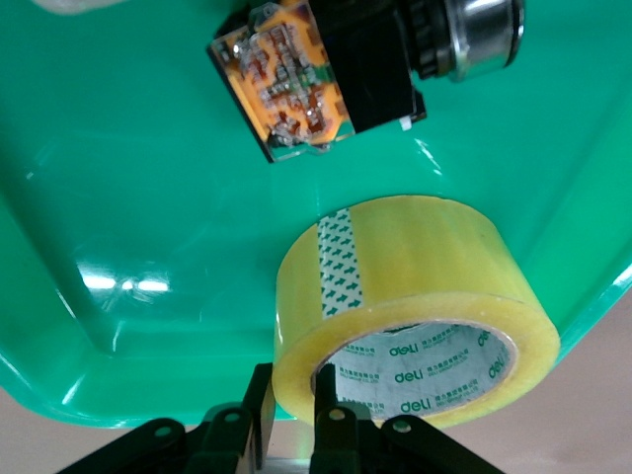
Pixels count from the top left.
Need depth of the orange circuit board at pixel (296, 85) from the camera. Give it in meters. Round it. 0.09 m.
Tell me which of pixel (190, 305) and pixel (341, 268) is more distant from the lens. Pixel (190, 305).
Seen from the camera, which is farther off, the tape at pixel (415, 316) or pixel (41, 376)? Pixel (41, 376).
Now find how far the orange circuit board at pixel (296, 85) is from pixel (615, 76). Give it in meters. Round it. 0.10 m.
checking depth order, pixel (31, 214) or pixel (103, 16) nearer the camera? Pixel (103, 16).
